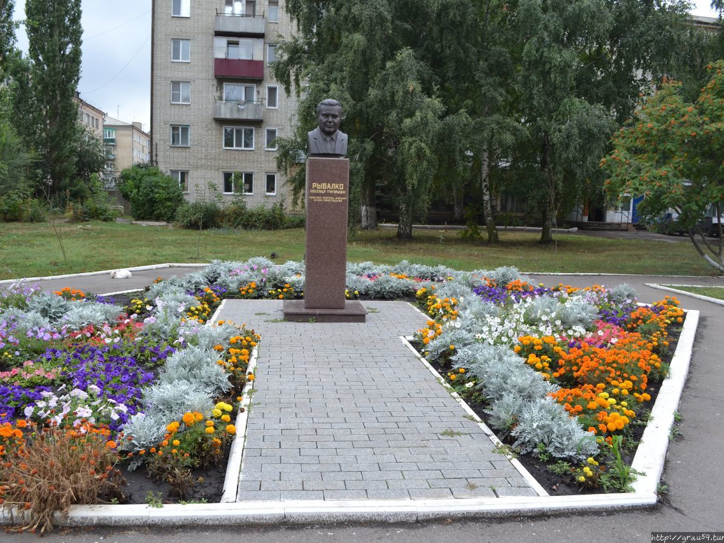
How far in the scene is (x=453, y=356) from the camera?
6560 millimetres

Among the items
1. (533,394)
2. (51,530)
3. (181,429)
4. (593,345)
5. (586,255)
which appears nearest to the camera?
(51,530)

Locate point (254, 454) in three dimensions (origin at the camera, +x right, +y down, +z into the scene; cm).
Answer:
(-72, 123, 430)

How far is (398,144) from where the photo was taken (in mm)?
23614

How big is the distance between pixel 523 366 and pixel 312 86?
57.4 ft

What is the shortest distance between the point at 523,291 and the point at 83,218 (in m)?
25.5

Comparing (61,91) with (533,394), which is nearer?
(533,394)

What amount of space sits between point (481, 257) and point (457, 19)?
881cm

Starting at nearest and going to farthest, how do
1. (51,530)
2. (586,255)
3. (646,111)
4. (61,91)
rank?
(51,530) < (646,111) < (586,255) < (61,91)

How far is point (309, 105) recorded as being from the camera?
22.0 metres

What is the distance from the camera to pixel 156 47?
3793 centimetres

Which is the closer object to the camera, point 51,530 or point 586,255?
point 51,530

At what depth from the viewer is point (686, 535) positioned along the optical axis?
3.56m

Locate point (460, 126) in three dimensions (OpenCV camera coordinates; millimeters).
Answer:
(3433, -5033, 22330)

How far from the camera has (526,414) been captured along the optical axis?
472 cm

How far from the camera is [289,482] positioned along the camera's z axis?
3904 millimetres

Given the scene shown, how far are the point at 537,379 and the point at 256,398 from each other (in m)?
2.40

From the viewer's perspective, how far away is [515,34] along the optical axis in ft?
79.7

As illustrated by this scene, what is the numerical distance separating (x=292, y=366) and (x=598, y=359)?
2976mm

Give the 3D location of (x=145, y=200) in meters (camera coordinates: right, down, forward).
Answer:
(-11.44, -3.77, 33.66)

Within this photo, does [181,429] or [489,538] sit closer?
[489,538]

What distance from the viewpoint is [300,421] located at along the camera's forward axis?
4.95 meters

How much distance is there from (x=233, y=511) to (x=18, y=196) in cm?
2980
